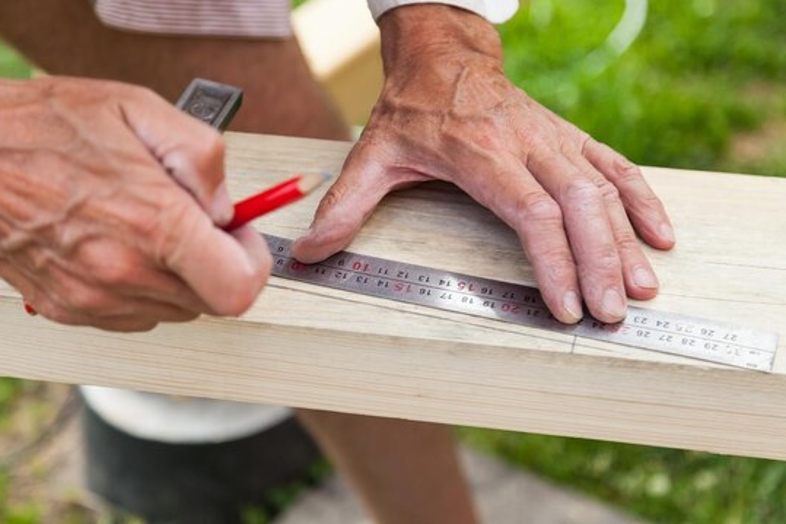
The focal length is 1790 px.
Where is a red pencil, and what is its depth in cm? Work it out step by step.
Position in the image: (276, 197)
Endpoints: (223, 228), (328, 172)
Apparent size = √((328 - 223)² + (228 - 172)²) = 119 px
True size ≈ 5.3 cm
Distance from the camera = focal length · true size / apparent size = 1790 · 5.3 / 119 = 79.7 cm
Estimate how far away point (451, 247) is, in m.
0.935
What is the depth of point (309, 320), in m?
0.885
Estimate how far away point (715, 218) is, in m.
0.955
